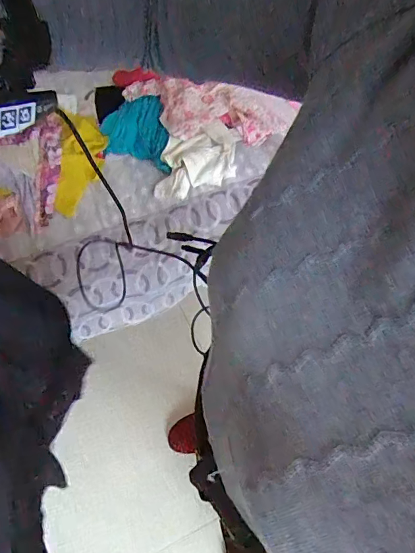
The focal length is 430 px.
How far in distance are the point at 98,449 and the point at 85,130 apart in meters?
0.927

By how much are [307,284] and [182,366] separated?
1.174 metres

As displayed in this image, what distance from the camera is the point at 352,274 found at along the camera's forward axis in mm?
198

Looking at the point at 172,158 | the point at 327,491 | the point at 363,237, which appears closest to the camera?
the point at 327,491

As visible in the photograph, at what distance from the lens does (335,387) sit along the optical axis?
0.623 feet

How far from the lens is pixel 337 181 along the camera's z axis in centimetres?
21.4

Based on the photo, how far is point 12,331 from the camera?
1031mm

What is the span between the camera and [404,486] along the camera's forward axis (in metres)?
0.163

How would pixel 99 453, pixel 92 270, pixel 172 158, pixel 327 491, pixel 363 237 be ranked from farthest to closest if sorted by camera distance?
pixel 99 453 → pixel 172 158 → pixel 92 270 → pixel 363 237 → pixel 327 491

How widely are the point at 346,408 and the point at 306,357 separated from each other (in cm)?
2.9

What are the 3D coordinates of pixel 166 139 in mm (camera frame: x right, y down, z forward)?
(-108, -364, 1124)

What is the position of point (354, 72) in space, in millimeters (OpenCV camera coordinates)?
(77, -108, 222)

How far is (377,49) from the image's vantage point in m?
0.216

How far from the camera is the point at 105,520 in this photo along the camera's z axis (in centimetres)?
118.7

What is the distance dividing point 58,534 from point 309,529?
3.927ft

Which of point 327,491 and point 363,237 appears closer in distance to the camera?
point 327,491

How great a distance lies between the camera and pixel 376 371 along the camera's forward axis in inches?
7.12

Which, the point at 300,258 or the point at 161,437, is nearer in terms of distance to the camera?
the point at 300,258

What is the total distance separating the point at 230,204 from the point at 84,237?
379mm

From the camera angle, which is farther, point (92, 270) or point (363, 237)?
point (92, 270)

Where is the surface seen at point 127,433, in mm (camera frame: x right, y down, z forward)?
(-242, 475, 1296)

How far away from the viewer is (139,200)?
1.115 meters

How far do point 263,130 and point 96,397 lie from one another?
931 mm
